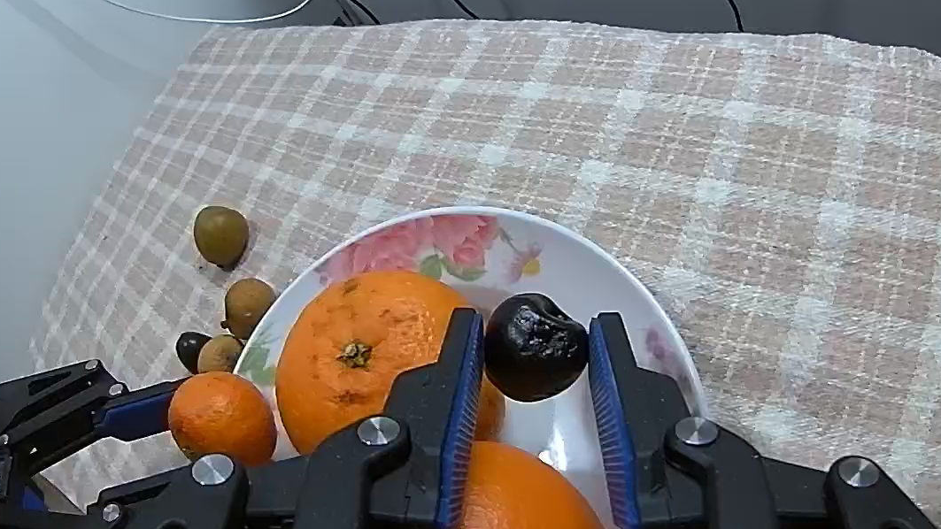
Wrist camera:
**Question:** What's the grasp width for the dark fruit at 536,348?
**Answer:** Just about 0.024 meters.

